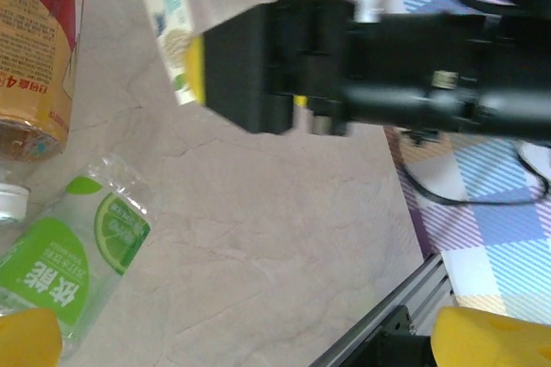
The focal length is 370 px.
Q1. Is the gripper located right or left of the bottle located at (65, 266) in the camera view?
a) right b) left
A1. a

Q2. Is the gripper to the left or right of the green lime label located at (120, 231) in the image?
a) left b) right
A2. b

